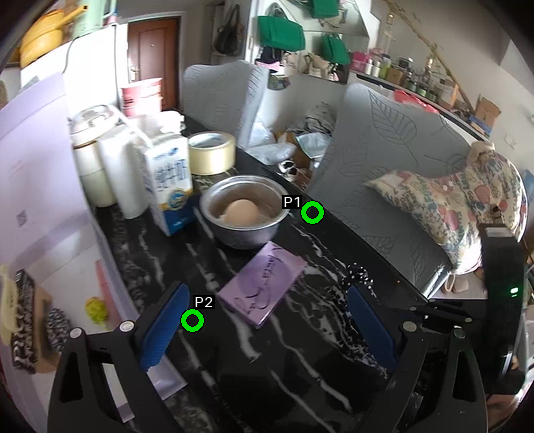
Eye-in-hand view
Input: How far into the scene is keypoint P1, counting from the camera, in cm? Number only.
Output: 30.9
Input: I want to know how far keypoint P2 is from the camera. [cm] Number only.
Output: 17.7
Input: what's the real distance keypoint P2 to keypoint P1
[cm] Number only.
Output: 22.6
